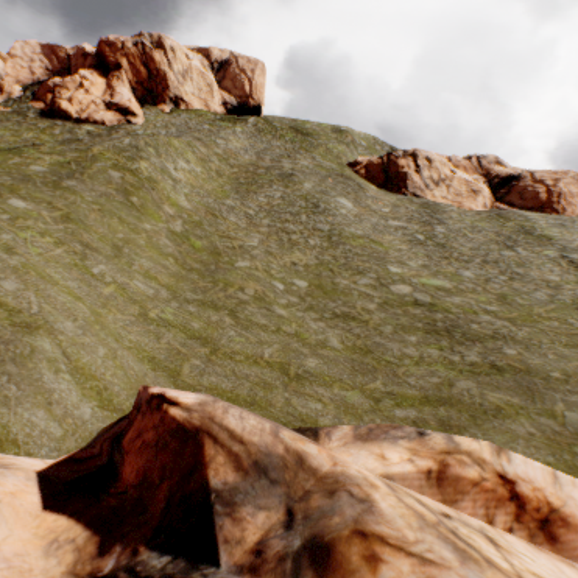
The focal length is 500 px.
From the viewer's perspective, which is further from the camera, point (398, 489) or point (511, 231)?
point (511, 231)

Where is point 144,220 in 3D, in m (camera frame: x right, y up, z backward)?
(-8.38, 3.90, -28.15)

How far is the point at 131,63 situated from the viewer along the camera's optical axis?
69.1m

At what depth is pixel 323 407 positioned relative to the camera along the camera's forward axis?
1612 centimetres

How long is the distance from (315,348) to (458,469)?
422 inches

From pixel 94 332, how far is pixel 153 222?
14674mm

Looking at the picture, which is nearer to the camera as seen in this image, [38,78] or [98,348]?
[98,348]

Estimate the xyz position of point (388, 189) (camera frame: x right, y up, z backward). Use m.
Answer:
(10.78, 10.93, -56.73)

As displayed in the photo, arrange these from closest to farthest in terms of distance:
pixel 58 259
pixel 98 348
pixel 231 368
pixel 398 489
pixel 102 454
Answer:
pixel 398 489, pixel 102 454, pixel 98 348, pixel 231 368, pixel 58 259

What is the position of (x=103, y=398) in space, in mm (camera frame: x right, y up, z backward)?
(-5004, -2934, -12910)

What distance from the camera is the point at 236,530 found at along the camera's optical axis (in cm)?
730

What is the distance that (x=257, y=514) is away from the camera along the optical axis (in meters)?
7.63

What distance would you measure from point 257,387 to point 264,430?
7437 mm

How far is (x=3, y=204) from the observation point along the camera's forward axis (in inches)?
857

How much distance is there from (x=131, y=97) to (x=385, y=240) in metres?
45.3

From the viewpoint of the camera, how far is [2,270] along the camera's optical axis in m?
15.5

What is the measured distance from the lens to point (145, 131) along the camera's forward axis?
6051 centimetres

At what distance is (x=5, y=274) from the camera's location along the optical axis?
15.3m

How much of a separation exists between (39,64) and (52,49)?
3.09m

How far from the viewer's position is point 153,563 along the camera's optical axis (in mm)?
7116

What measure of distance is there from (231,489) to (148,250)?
62.5 feet

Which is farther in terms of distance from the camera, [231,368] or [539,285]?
[539,285]

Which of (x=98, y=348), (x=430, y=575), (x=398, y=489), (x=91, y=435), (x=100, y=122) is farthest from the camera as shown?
(x=100, y=122)
